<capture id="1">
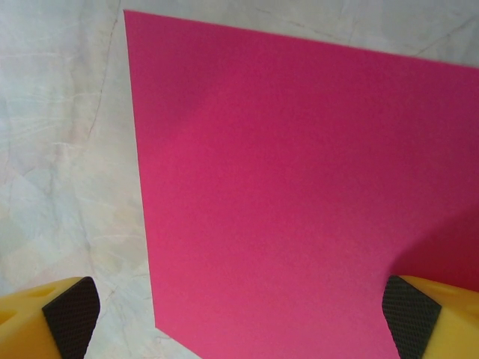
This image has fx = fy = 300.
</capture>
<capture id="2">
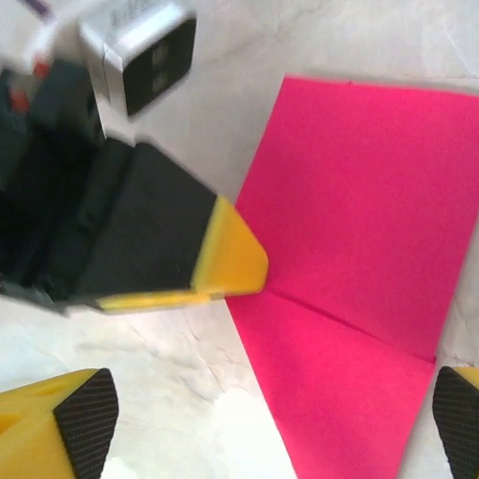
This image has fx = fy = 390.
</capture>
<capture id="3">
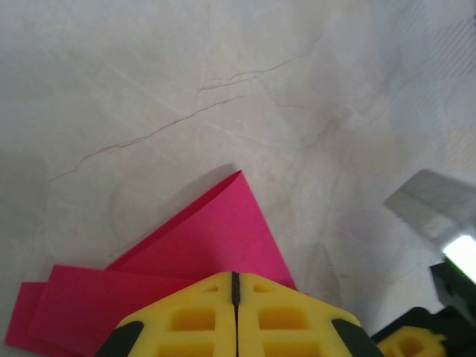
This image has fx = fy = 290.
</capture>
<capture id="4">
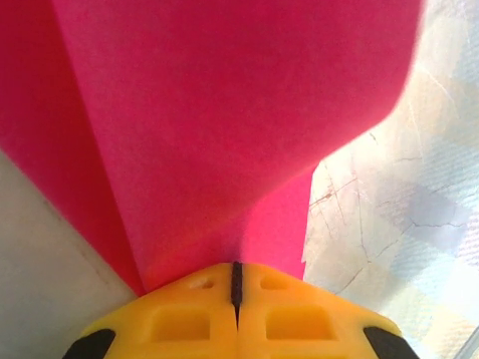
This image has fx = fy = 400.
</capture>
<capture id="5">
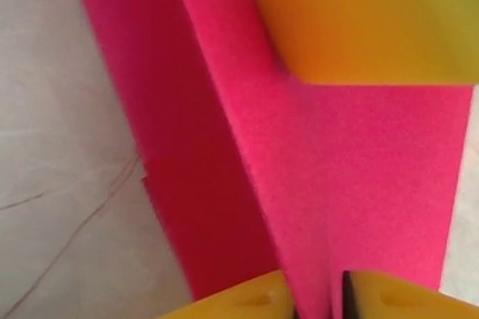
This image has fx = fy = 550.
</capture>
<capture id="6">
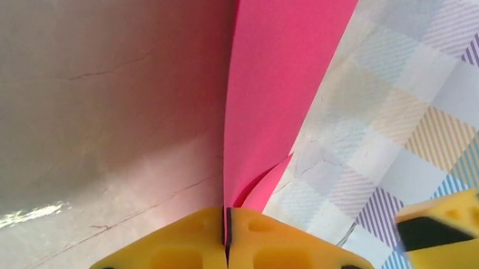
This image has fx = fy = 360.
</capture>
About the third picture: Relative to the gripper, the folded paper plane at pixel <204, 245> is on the left.
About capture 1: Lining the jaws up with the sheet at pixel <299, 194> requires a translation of 1.9 centimetres to the right and 2.7 centimetres up.
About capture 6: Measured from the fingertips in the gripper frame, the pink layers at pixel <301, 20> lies 2.6 centimetres to the right, 4.1 centimetres up and 5.2 centimetres forward.
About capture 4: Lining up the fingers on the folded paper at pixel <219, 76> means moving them 0.3 centimetres to the left and 5.1 centimetres up.
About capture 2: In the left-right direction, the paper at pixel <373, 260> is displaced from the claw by 4.3 centimetres to the right.
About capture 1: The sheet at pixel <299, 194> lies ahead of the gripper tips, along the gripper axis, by 1.5 centimetres.
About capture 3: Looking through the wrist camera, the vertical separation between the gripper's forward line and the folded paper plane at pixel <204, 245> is 1.0 centimetres up.
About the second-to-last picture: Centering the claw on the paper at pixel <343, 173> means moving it 0.4 centimetres to the right and 0.9 centimetres up.
